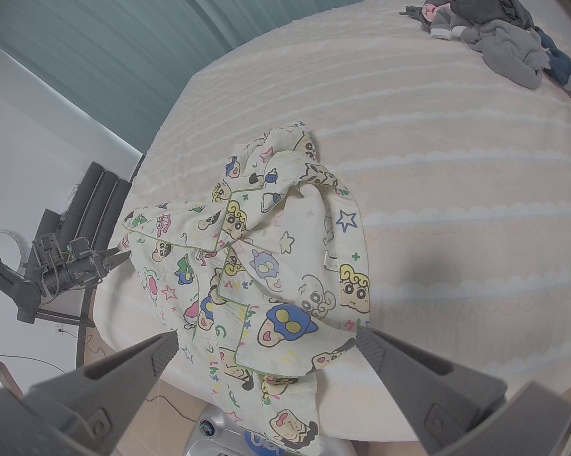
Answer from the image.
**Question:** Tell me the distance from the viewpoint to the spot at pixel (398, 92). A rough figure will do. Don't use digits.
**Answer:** ten inches

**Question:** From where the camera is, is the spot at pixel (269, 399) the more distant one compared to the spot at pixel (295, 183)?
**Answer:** no

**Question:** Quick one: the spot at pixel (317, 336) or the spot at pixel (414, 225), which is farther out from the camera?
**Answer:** the spot at pixel (414, 225)

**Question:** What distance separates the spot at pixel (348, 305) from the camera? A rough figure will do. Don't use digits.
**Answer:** seven inches

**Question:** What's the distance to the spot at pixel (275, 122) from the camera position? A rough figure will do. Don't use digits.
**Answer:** thirteen inches

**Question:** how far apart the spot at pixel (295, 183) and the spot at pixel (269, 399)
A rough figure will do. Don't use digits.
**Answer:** eight inches

